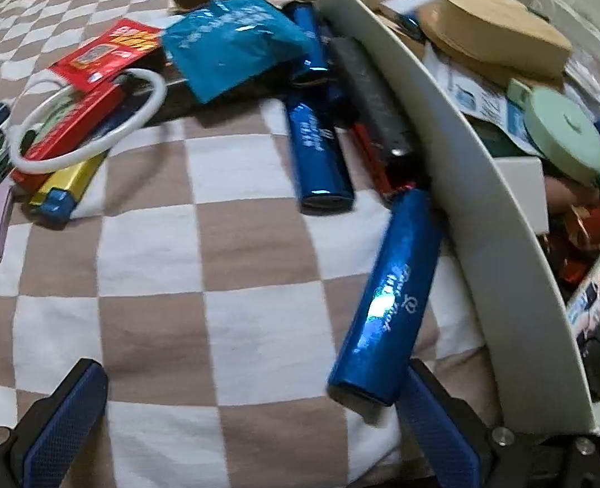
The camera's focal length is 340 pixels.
The white container at (462, 172) has a depth from the camera of 10.9 centimetres.
The range from the camera to the spot at pixel (76, 97) is 14.7 centimetres.
The distance of the checkered bed at (149, 273) from the white container at (462, 172) is about 11.5 centimetres.
The actual distance between the spot at pixel (57, 281) and the spot at pixel (188, 103) is close to 10.4 centimetres.
